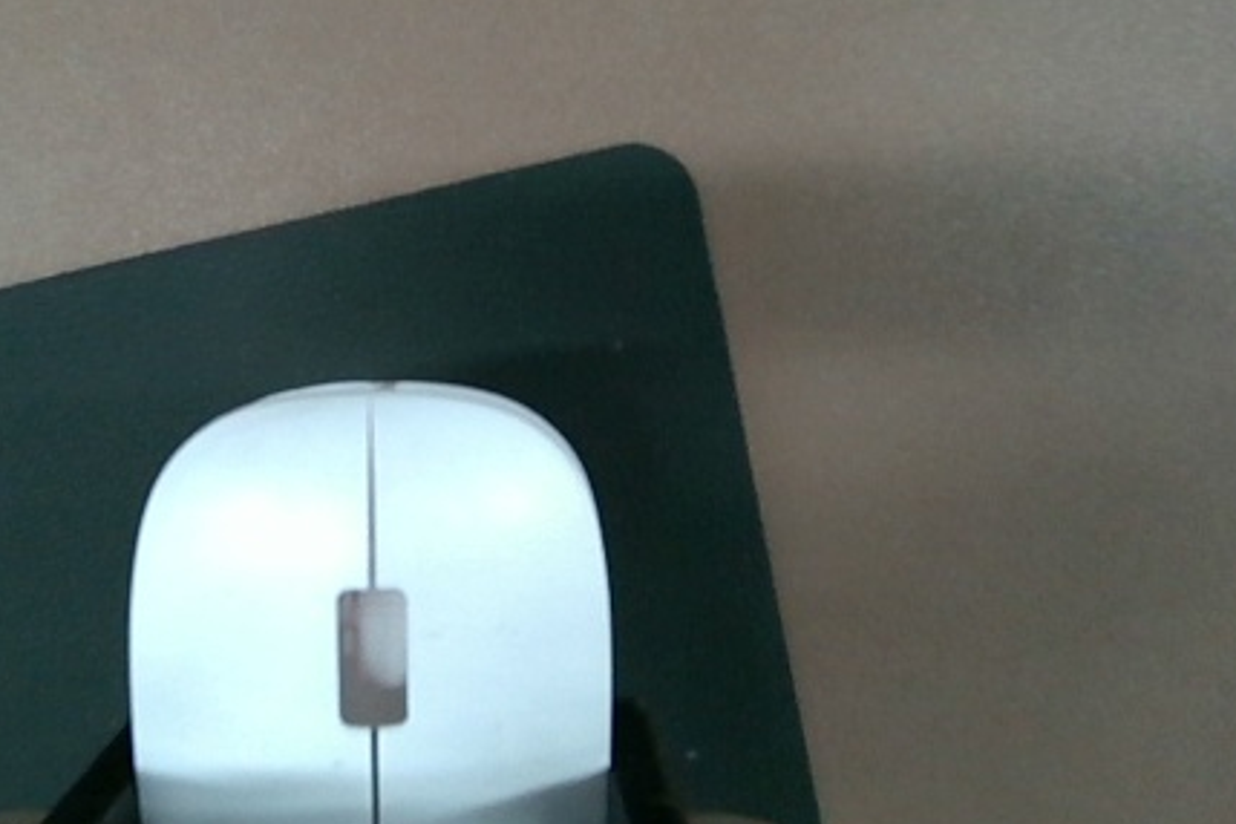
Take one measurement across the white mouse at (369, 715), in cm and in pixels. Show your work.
Real span ≈ 5.6 cm
Endpoints: (133, 715), (609, 715)
Apparent span = 609 − 133 = 476 px
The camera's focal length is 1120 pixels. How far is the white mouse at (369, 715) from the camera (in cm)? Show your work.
Depth = focal length × real span ÷ apparent span = 1120 × 5.6 ÷ 476 = 13.2 cm
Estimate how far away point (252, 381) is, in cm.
19.4
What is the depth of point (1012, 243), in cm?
18.9
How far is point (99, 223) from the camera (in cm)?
19.3
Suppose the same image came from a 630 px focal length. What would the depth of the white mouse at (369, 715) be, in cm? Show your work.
Depth = focal length × real span ÷ apparent span = 630 × 5.6 ÷ 476 = 7.4 cm
